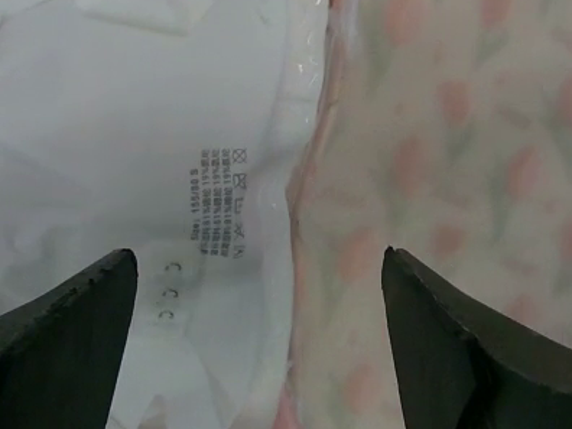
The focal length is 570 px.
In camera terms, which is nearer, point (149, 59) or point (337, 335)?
point (149, 59)

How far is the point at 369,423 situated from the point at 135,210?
0.619 feet

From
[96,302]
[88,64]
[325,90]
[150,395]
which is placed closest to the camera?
[96,302]

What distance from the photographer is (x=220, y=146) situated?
0.627ft

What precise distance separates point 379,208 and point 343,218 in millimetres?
19

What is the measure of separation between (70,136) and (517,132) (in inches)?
8.59

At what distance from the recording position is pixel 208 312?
20.9cm

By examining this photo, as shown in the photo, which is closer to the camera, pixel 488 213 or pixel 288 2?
pixel 288 2

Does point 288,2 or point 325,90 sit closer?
point 288,2

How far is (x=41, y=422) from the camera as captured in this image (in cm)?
9.3

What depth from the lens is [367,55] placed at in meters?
0.26

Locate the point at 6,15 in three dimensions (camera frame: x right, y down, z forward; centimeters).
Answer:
(-8.6, -6.1, 17.0)

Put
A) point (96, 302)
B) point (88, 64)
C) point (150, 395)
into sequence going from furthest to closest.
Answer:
point (150, 395)
point (88, 64)
point (96, 302)

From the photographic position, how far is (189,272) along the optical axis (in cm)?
20.1

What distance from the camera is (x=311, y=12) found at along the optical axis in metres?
0.20

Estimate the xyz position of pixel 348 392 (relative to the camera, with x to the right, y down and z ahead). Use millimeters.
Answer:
(33, 92, 299)

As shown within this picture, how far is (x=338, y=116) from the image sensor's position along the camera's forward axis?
0.26 meters

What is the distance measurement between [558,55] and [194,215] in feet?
0.69

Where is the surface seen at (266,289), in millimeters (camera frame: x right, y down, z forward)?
(-7, 29, 221)

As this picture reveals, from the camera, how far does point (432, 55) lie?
0.27m

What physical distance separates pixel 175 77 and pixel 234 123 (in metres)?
0.03

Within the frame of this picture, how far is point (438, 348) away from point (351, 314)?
0.616 ft

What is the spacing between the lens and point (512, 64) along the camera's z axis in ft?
0.91
